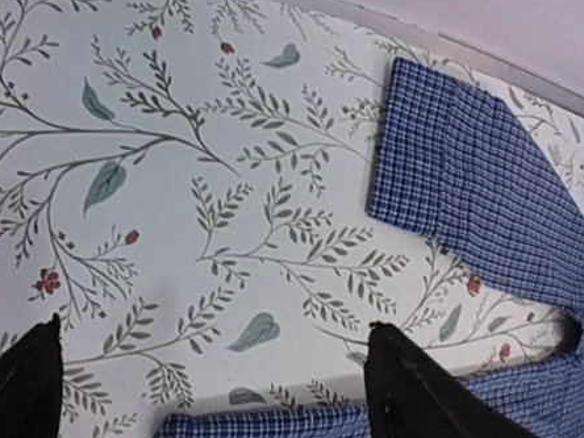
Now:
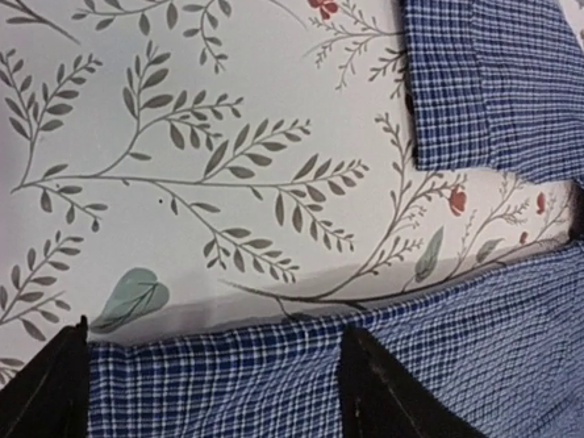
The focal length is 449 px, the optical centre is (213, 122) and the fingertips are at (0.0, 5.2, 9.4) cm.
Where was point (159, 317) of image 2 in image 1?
[272, 344]
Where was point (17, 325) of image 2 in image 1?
[186, 342]
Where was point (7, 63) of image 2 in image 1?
[197, 185]
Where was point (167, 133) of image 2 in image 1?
[288, 233]
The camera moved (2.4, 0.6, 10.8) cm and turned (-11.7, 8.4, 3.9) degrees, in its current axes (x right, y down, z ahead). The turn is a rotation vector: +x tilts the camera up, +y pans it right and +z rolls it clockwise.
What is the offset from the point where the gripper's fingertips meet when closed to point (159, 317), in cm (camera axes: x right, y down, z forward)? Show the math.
Same point in image 1: (272, 344)
Lens distortion: too large to triangulate
Depth by eye ≈ 14.9 cm
Right of the camera ≈ -1.9 cm
Down from the camera ≈ 6.9 cm
From the fingertips = (right, down, depth) - fingertips = (-1.9, 6.9, 14.9) - (0.0, 5.2, 9.4) = (-1.9, 1.7, 5.5) cm
Between the fingers? no
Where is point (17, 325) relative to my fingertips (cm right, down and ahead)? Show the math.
Same point in image 1: (186, 342)
Lens distortion: too large to triangulate
Depth by eye ≈ 13.0 cm
Right of the camera ≈ -6.5 cm
Down from the camera ≈ 6.8 cm
From the fingertips = (right, down, depth) - fingertips = (-6.5, 6.8, 13.0) - (0.0, 5.2, 9.4) = (-6.5, 1.6, 3.6) cm
Between the fingers? no
